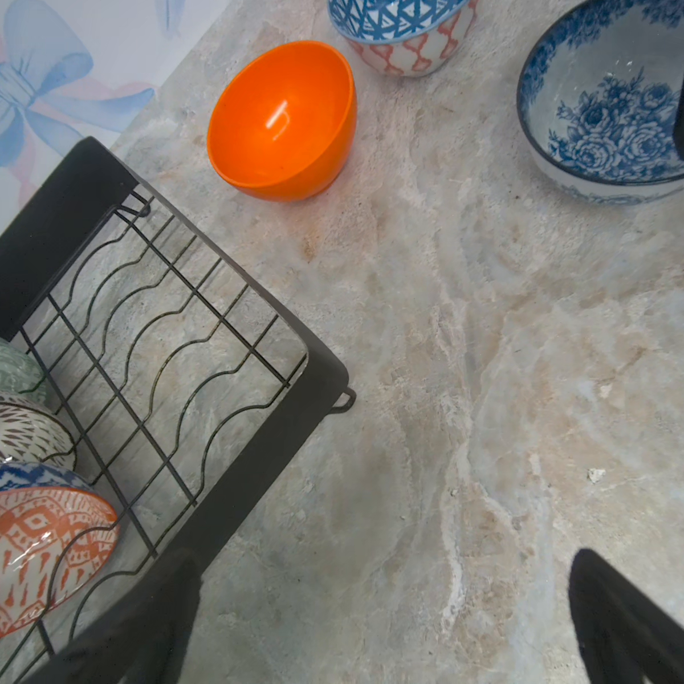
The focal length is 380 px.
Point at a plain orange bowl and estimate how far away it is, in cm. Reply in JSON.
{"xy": [280, 134], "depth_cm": 29.2}
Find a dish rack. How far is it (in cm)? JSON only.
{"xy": [196, 383], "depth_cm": 29.2}
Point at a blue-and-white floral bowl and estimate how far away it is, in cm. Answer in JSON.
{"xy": [603, 72], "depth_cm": 23.7}
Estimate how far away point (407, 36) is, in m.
0.246
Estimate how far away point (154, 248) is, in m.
0.311
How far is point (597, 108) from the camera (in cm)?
24.2
